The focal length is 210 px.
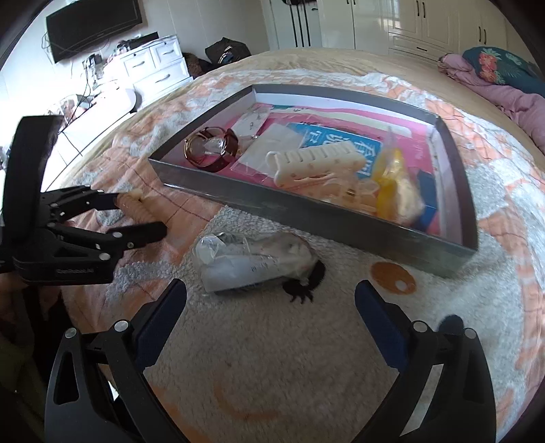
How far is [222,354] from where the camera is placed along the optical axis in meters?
0.102

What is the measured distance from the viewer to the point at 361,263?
0.132m

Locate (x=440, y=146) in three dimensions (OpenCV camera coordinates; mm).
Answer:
(211, -97, 182)

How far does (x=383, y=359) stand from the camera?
86 millimetres

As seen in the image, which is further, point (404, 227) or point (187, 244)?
point (187, 244)

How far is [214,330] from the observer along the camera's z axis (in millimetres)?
113

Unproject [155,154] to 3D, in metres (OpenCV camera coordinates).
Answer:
(-0.128, -0.078, 0.198)

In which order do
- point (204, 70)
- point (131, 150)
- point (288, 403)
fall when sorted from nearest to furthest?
point (288, 403), point (131, 150), point (204, 70)

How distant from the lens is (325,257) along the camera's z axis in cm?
13.8

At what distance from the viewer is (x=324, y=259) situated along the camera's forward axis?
0.451ft

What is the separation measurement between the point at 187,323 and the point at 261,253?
0.069 meters

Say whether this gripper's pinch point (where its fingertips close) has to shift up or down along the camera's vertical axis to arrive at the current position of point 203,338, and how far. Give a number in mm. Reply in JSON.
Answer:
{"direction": "down", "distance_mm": 34}

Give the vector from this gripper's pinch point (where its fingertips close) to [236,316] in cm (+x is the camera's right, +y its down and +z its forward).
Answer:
(-2.2, 1.9, -1.1)

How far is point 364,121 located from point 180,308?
29.6 cm

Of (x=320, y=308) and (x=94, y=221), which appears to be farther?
(x=94, y=221)

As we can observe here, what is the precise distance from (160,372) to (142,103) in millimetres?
1528

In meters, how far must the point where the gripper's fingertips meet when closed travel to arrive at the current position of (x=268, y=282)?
0.003

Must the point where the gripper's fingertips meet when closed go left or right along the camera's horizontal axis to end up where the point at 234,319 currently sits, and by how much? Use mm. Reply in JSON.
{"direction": "left", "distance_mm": 23}

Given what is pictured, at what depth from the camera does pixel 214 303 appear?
0.126m

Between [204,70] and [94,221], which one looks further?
[204,70]

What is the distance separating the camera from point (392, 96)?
1.007 ft

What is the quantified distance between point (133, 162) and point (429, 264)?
394 mm

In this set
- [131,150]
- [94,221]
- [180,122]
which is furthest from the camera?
[180,122]

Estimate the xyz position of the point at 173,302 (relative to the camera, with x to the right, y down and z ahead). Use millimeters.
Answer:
(-47, 38, 89)

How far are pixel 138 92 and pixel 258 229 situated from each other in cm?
148.4

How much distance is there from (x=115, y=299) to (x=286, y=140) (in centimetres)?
21.5

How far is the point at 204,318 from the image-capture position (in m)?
0.120
